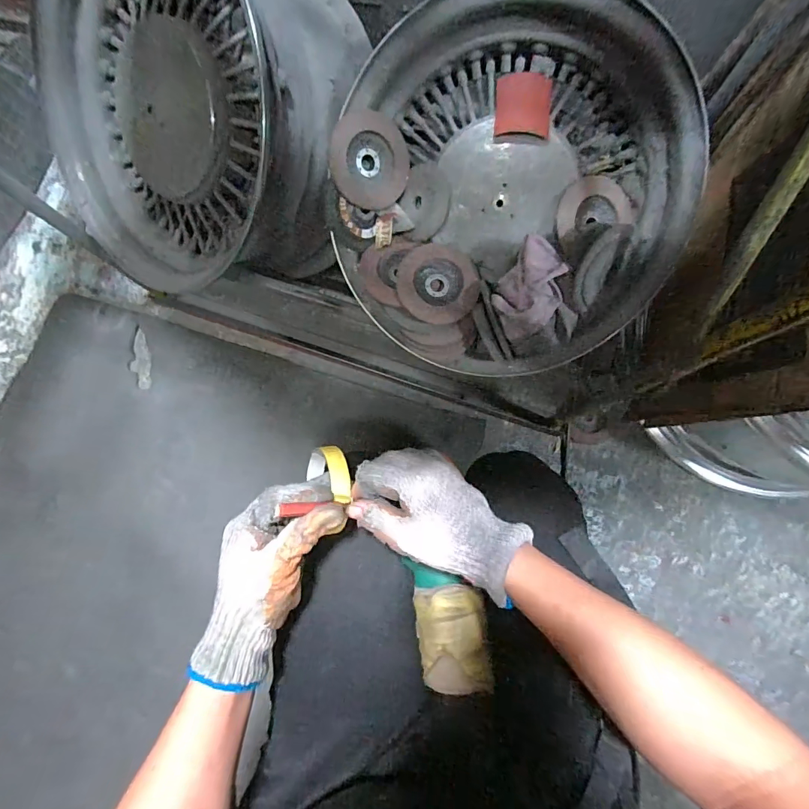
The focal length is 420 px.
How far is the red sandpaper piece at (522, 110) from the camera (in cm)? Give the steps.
Opposite edges: (523, 71), (522, 135)
True span ~ 6.9 cm
Span in pixels = sqrt((523 - 522)**2 + (135 - 71)**2) = 64 px
Distance = focal length * true span / span in pixels = 420 * 6.9 / 64 = 45.3 cm
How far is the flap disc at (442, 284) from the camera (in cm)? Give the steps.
Opposite edges: (396, 284), (479, 284)
True span ~ 10.0 cm
Span in pixels = 479 - 396 = 83 px
Distance = focal length * true span / span in pixels = 420 * 10.0 / 83 = 50.6 cm
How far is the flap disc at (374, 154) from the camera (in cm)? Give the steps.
Opposite edges: (368, 109), (368, 211)
True span ~ 11.7 cm
Span in pixels = 211 - 109 = 102 px
Distance = focal length * true span / span in pixels = 420 * 11.7 / 102 = 48.2 cm
